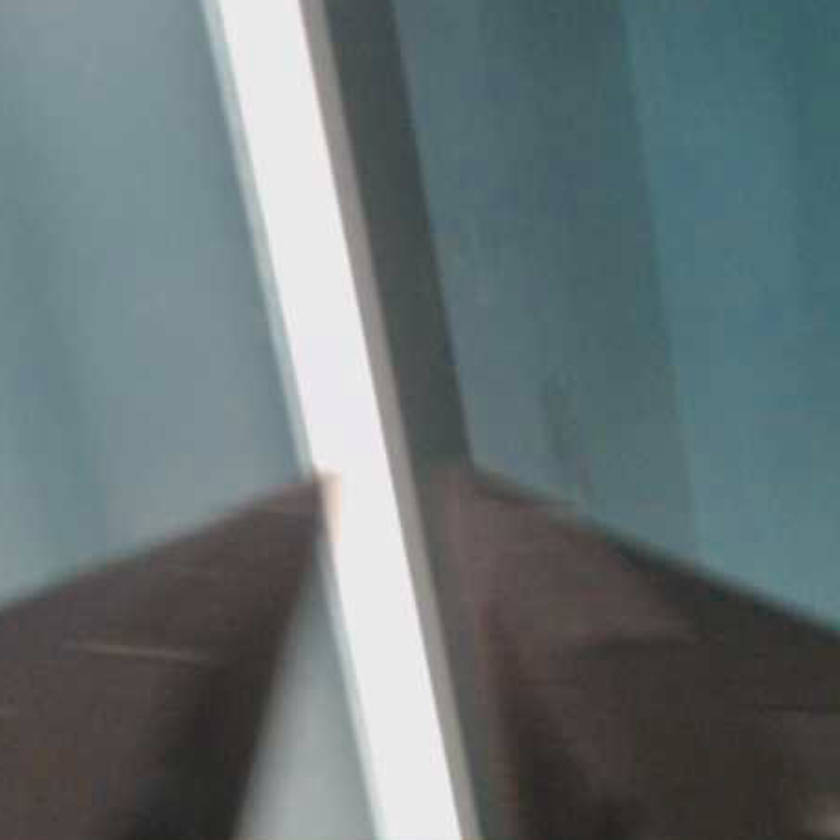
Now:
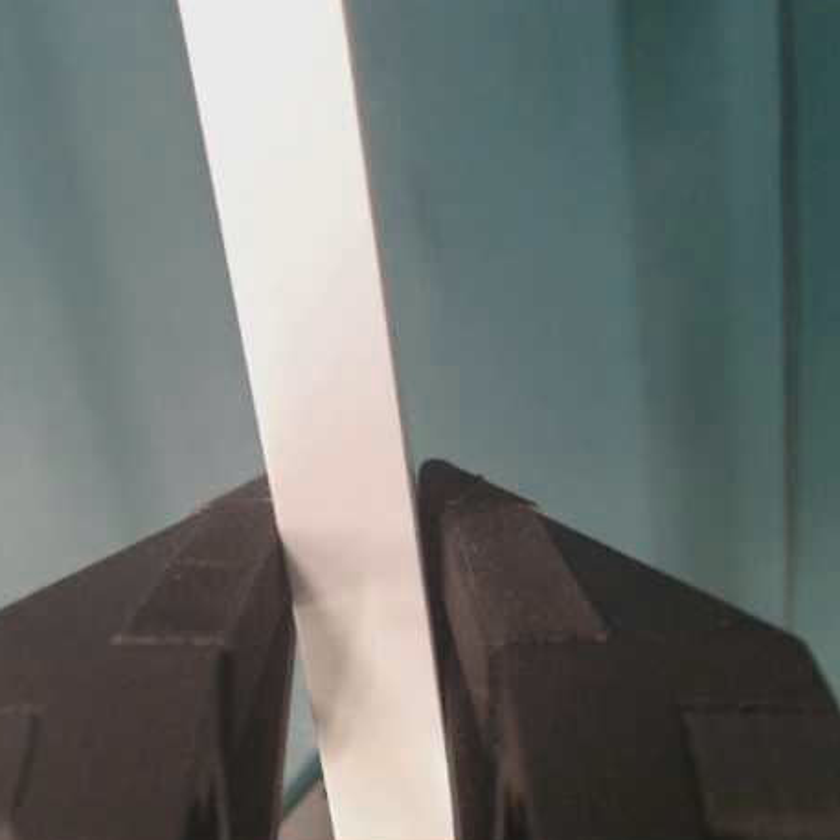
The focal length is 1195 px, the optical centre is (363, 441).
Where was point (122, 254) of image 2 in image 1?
[144, 530]
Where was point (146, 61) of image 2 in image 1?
[176, 259]
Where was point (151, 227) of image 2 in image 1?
[186, 490]
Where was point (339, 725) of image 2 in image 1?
moved
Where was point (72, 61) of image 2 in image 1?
[75, 263]
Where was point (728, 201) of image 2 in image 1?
out of view
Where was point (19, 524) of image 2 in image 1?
out of view
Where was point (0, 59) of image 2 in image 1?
out of view
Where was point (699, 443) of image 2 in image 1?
out of view
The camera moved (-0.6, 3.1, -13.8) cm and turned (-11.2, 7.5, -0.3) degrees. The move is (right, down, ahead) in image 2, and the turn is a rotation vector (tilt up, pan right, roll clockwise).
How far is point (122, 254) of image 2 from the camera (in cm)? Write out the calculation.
In image 1: (144, 530)
Lens distortion: small
With the camera's turn undone = (144, 530) rotated by (11.2, -7.5, 0.3) degrees = (-24, 293)
Disparity in x = -24 - 122 = -146 px
Pixels from centre = -24 - 363 = -387 px
Depth = (focal length × move right - pixels from centre × move ahead) / disparity = (1195 × (-0.6) - (-387) × (-13.8)) / (-146) = (-717 - 5340.6) / (-146) = -6057.6 / (-146) = 41.5 cm
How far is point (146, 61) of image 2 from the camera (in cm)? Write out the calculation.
In image 1: (176, 259)
Lens distortion: small
With the camera's turn undone = (176, 259) rotated by (11.2, -7.5, 0.3) degrees = (-2, -2)
Disparity in x = -2 - 146 = -148 px
Pixels from centre = -2 - 363 = -365 px
Depth = (focal length × move right - pixels from centre × move ahead) / disparity = (1195 × (-0.6) - (-365) × (-13.8)) / (-148) = (-717 - 5037) / (-148) = -5754 / (-148) = 38.9 cm
